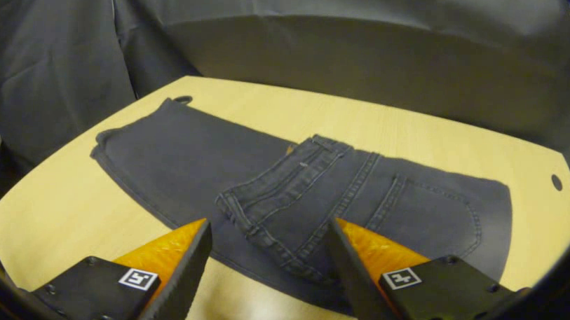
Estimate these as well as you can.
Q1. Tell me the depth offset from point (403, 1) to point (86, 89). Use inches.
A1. Approximately 15.8 inches

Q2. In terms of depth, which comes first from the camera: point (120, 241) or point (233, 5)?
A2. Point (120, 241)

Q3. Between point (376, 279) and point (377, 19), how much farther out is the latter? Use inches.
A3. Approximately 9.0 inches

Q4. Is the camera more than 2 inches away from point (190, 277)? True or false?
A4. True

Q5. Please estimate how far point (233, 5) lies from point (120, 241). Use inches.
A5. Approximately 21.7 inches

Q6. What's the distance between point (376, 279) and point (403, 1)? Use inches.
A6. Approximately 17.8 inches

